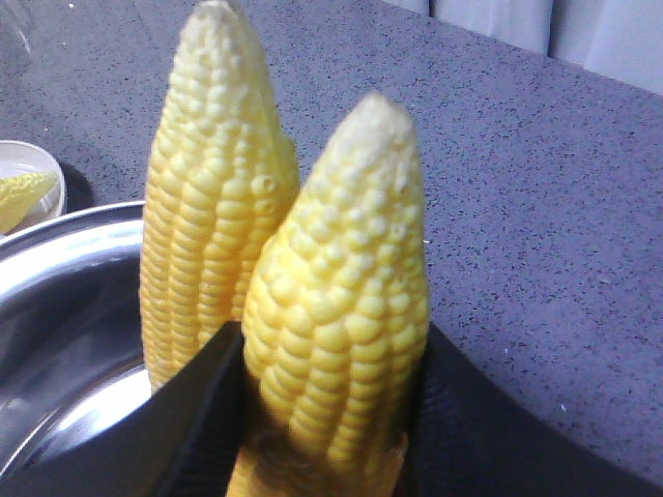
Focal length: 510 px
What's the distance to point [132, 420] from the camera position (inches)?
~3.0 in.
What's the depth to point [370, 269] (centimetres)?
~8.6 cm.
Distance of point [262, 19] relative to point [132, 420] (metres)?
~0.507 m.
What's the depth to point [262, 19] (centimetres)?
~52.0 cm.
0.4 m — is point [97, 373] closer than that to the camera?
Yes.
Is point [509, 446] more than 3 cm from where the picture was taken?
Yes.
